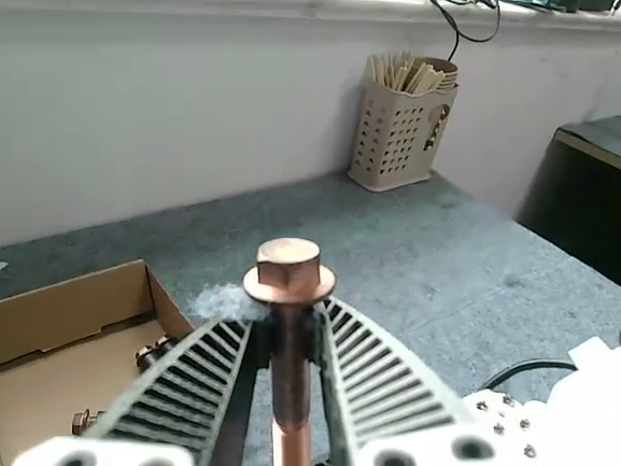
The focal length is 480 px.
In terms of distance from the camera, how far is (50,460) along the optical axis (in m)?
0.074

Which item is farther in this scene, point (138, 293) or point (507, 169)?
point (507, 169)

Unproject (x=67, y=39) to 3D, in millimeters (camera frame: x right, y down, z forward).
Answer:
(-226, -180, 449)

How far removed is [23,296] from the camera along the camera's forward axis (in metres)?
0.388

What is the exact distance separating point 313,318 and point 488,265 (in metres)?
0.574

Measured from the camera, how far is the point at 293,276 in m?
0.115

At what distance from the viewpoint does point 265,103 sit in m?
0.627

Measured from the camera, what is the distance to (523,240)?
0.715 m

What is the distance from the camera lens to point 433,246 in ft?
2.162

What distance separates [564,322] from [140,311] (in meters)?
0.470

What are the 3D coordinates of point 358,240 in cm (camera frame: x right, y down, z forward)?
(6.4, 1.0, 63.9)

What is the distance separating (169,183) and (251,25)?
0.212 meters

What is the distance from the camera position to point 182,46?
0.520 metres

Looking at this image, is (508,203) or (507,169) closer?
(507,169)

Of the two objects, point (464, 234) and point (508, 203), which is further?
point (508, 203)

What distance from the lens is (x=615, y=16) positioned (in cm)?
101.2

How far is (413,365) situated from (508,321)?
0.505 metres
